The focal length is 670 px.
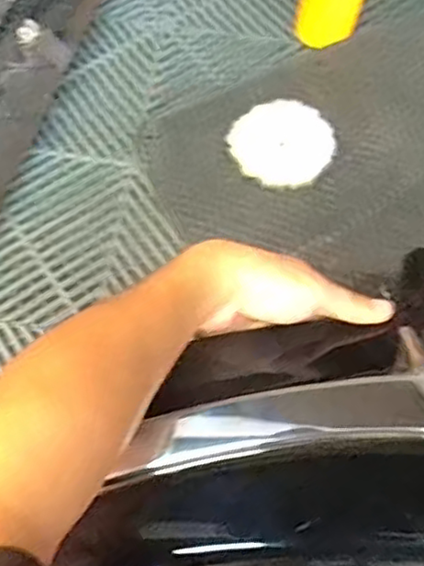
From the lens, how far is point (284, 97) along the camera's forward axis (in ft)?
2.416

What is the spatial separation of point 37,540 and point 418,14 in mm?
739

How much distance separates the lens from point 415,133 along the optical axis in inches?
28.44

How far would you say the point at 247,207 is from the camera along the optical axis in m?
0.674

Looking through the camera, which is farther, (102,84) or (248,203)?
(102,84)

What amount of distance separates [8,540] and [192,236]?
17.95 inches

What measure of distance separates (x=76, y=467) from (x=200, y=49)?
60.2 cm

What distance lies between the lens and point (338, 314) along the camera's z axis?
0.450 m

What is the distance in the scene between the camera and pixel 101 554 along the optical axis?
409 mm

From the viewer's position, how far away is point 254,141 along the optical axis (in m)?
0.691

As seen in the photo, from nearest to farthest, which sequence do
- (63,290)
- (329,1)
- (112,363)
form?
(112,363) < (63,290) < (329,1)

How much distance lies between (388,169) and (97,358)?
475mm

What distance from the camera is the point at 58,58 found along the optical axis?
2.324ft

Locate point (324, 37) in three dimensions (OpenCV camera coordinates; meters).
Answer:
(0.120, -0.266, 0.757)

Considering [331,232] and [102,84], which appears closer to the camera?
[331,232]

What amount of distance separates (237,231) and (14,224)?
22.3 centimetres

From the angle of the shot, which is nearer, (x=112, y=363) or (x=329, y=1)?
(x=112, y=363)

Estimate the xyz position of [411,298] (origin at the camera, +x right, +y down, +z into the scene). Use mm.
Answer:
(135, 11, 477)

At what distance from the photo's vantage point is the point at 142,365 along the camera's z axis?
347 millimetres

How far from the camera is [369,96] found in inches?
29.02

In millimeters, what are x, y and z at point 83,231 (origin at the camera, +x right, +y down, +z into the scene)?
(-131, -53, 678)

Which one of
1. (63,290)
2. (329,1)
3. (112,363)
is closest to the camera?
(112,363)

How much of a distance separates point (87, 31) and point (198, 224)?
0.280 m
